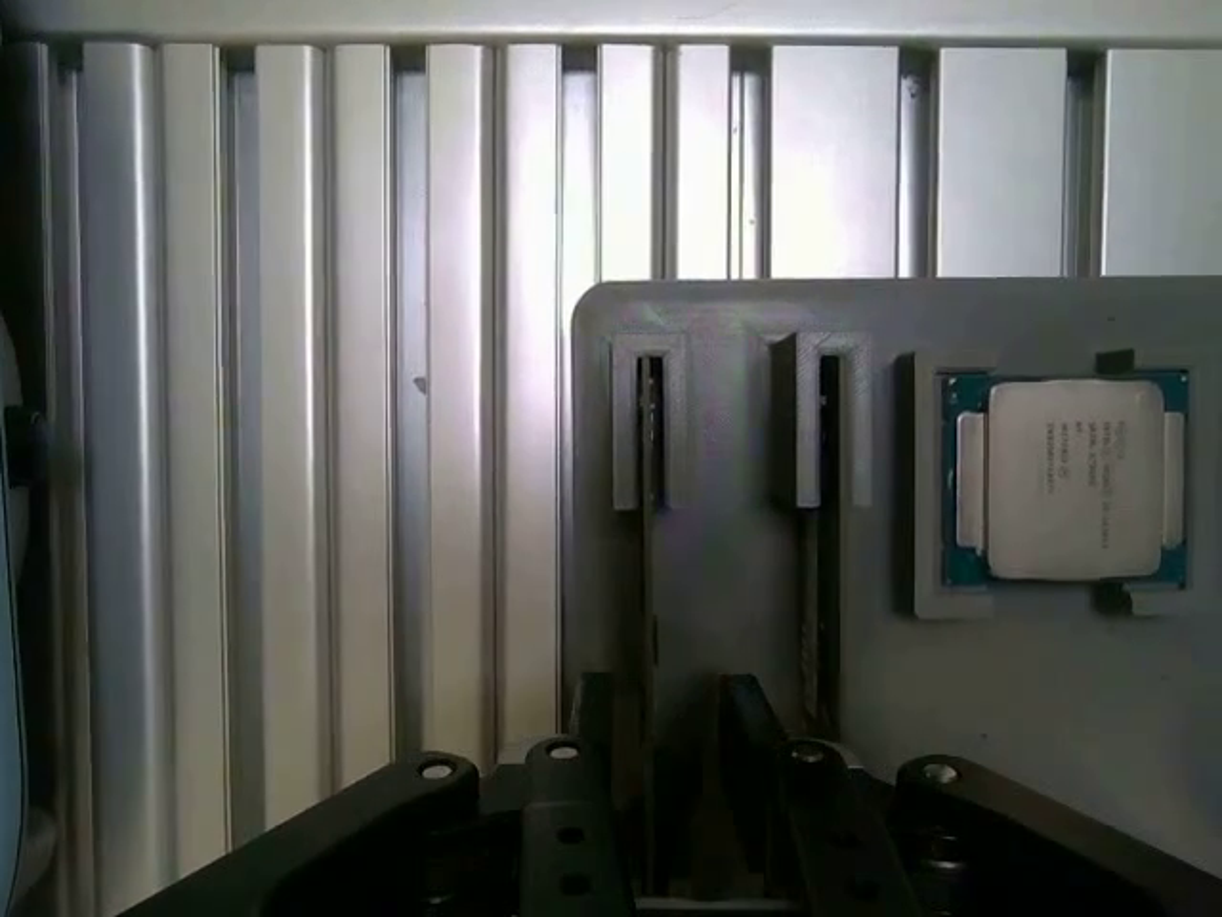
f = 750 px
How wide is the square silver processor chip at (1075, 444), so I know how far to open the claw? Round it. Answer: 4 cm
